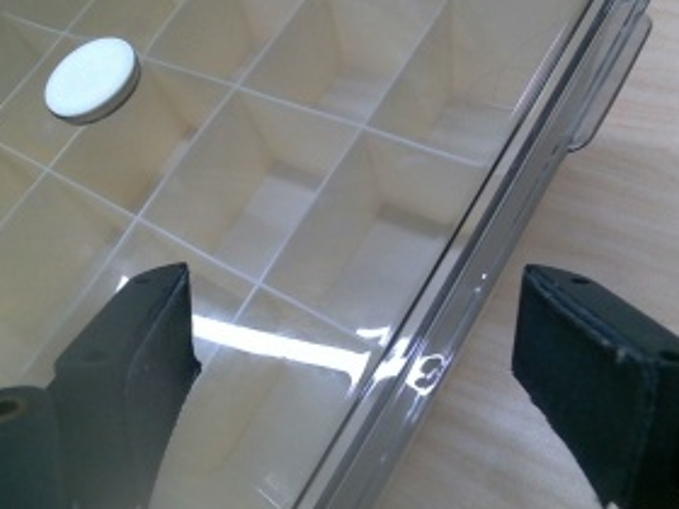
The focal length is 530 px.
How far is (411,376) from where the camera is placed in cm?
12.1

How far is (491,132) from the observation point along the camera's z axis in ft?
0.72

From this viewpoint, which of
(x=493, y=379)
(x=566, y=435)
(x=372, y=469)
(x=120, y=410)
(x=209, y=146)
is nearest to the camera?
(x=120, y=410)

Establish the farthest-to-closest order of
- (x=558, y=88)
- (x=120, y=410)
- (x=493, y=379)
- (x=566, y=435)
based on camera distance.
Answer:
(x=493, y=379) > (x=558, y=88) > (x=566, y=435) > (x=120, y=410)

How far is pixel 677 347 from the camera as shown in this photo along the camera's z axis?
72 millimetres

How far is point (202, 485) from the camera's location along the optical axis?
185mm

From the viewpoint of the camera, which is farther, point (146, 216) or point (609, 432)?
point (146, 216)

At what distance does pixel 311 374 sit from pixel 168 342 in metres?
0.12

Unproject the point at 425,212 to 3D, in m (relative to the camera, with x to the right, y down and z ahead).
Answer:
(0.032, -0.016, 0.204)

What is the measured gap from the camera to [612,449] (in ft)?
0.25

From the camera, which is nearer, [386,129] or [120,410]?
[120,410]

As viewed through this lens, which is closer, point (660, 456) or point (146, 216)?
point (660, 456)

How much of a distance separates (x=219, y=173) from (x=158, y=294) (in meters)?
0.13

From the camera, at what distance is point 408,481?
172 mm

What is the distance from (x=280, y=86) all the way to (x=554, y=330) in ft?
0.55

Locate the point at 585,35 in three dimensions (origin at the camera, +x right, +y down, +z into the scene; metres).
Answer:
(0.066, -0.059, 0.148)

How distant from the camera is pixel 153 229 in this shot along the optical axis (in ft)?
0.59

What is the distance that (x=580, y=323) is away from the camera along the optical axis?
0.08 m

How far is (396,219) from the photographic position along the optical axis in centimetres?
21.1

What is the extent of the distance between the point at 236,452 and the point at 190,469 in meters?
0.02

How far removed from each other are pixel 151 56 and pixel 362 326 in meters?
0.15

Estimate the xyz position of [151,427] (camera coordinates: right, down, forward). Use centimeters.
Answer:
(-2.8, 2.5, 7.5)

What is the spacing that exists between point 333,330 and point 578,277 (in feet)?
0.26
